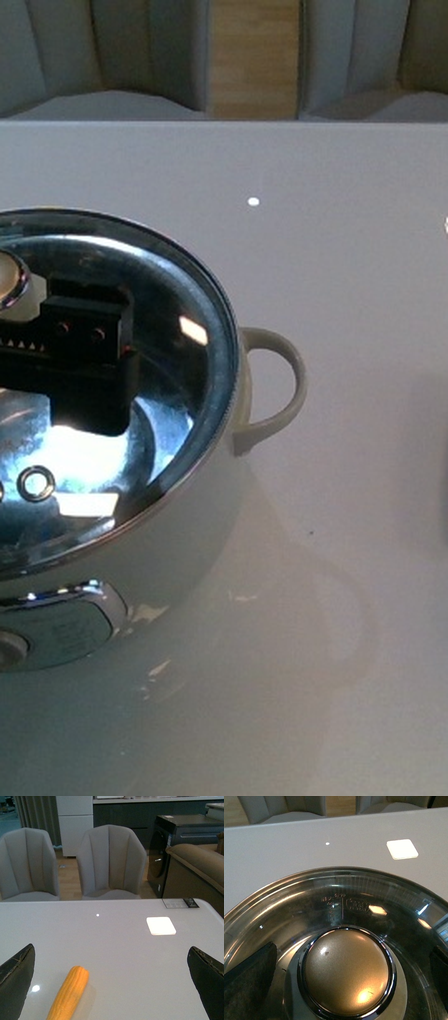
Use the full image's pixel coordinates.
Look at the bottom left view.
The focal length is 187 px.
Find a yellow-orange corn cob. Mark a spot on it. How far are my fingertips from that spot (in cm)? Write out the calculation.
Where the fingertips would meet: at (110, 951), depth ≈ 10.0 cm
Yellow-orange corn cob: at (69, 992), depth ≈ 39.1 cm
Ahead = object depth − fingertip depth = 39.1 − 10.0 = 29.1 cm
Right of the fingertips ≈ -6.4 cm
Down from the fingertips ≈ 15.1 cm
Distance = √(ahead² + right² + down²) = √(29.1² + (-6.4)² + 15.1²) = 33.4 cm
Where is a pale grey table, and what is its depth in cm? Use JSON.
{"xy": [123, 950], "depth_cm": 57.5}
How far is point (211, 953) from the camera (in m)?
0.560
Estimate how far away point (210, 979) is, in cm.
8.2
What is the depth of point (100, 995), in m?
0.439
